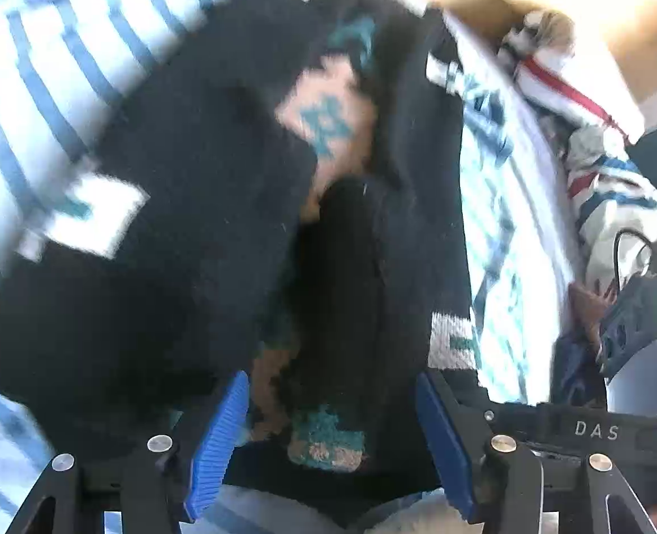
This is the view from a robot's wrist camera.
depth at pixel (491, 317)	0.313m
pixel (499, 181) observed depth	0.398m
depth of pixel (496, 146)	0.403m
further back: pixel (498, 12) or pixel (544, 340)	pixel (498, 12)
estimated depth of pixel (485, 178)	0.380m
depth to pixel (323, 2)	0.272m
